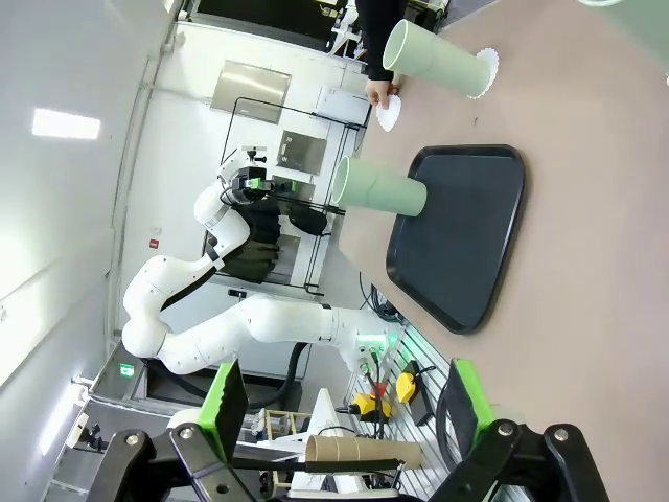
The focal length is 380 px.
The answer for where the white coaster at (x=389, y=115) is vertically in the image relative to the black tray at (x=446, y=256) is up.
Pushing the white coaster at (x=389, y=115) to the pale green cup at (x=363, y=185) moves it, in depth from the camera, closer
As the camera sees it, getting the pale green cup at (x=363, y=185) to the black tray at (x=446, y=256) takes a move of 12.7 cm to the right, 11.9 cm down and 4.7 cm back.
